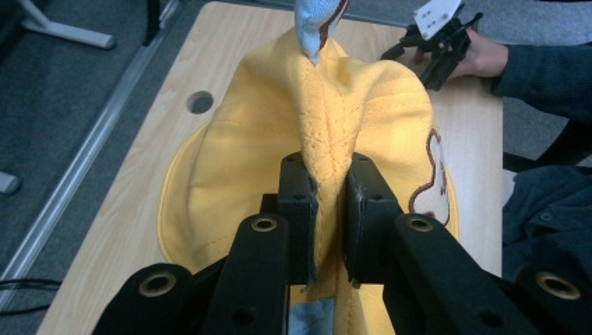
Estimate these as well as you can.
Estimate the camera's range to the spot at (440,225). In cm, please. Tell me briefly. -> Close to 7.3 centimetres.
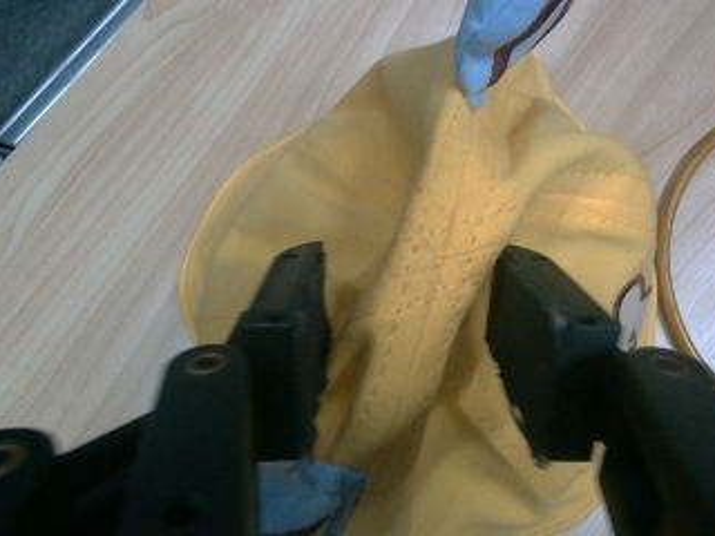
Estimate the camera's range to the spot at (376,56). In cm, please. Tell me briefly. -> Close to 24.0 centimetres.
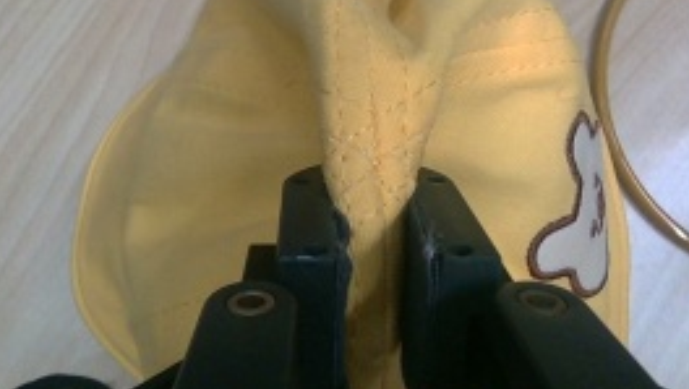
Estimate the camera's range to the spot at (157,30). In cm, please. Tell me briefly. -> Close to 24.8 centimetres.
